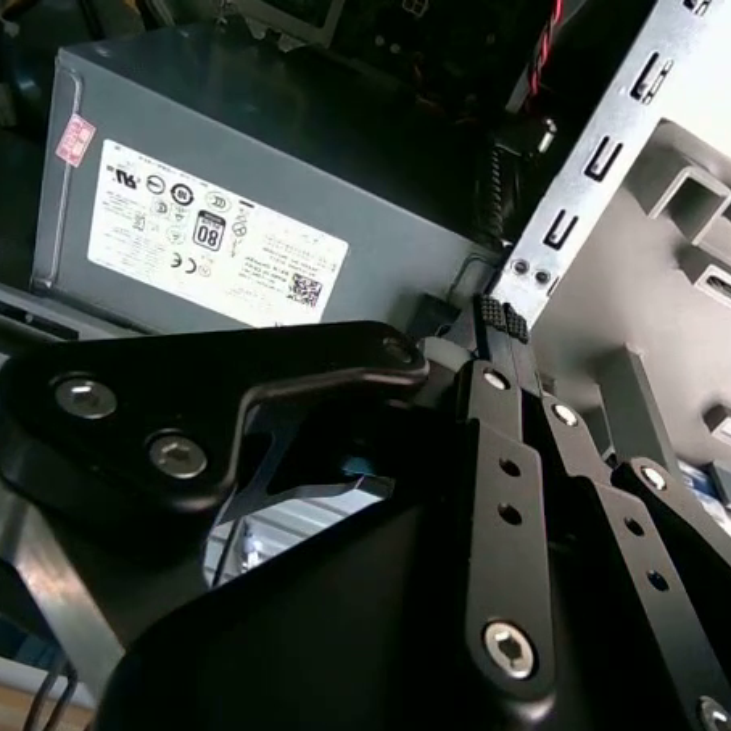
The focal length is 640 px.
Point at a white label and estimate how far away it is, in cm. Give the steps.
Position in the image: (173, 232)
Opposite edges: (95, 198), (329, 292)
Size in the image = sqrt((329 - 95)^2 + (292 - 198)^2) = 252 px
Physical size: about 7.8 cm
Depth = focal length * physical size / size in the image = 640 * 7.8 / 252 = 19.8 cm
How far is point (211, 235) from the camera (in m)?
0.20
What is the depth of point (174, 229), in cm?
20.2
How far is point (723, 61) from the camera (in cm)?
31.0
